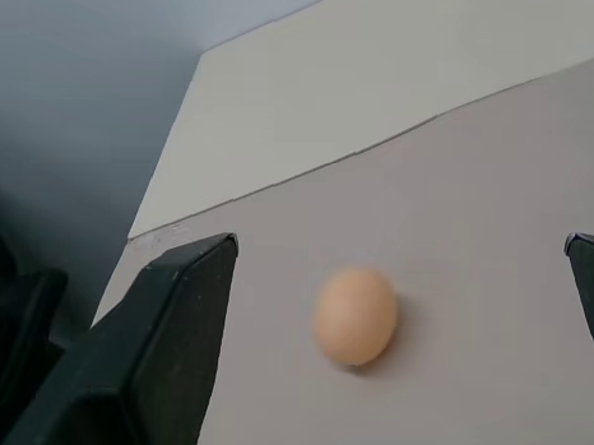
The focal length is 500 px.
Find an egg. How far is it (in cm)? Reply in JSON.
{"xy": [356, 315], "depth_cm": 23.2}
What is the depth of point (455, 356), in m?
0.230
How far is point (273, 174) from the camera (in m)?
0.415
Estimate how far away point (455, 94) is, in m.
0.389
